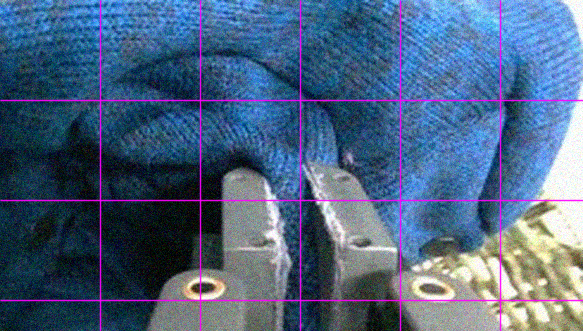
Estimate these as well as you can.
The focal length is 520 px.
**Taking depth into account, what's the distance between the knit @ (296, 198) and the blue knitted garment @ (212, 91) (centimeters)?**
2.7

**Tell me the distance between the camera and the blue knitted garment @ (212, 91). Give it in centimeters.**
10.4

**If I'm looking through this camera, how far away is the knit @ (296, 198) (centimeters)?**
10.5

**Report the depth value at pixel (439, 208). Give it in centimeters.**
14.7

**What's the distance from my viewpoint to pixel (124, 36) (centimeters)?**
8.9

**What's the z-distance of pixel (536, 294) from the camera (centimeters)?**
22.3

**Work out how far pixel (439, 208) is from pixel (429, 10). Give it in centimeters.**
6.0

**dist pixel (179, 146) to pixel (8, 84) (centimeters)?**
3.4

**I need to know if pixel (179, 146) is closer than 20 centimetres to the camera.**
yep

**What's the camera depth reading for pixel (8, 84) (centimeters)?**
8.8

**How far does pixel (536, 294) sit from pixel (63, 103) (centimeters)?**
20.5

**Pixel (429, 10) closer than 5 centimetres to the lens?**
nope

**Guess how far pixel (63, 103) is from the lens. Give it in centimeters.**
9.2

